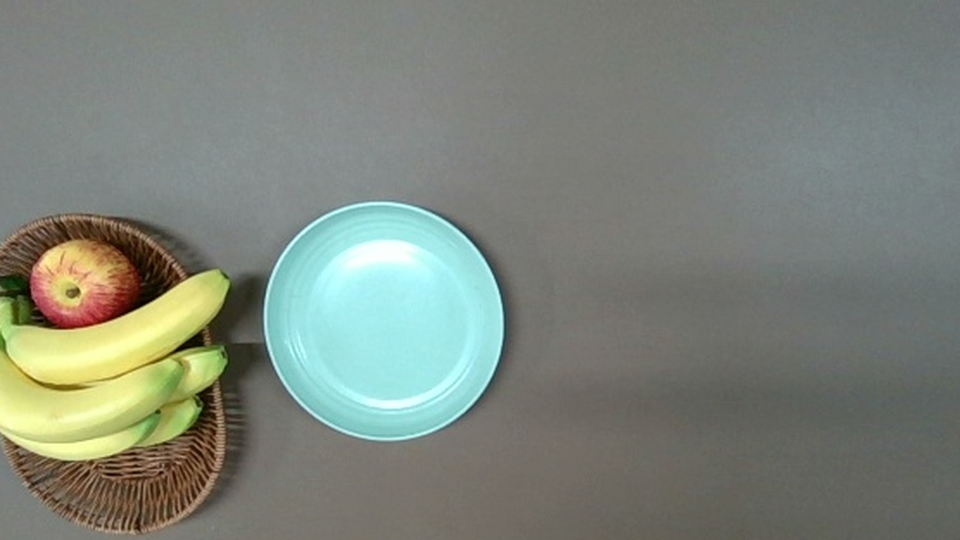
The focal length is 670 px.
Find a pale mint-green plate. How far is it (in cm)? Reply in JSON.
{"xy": [384, 318], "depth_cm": 56.8}
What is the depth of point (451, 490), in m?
0.600
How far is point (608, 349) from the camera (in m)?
0.568
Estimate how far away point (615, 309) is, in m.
0.561
